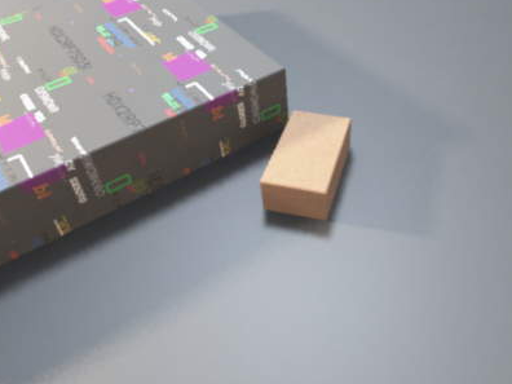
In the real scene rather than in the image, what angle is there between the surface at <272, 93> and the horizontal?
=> 90°
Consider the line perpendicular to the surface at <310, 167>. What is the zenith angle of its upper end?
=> 0°
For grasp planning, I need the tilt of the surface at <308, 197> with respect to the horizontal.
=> 89°
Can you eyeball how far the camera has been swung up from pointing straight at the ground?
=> 45°
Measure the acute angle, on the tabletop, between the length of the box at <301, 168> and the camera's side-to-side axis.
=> 71°
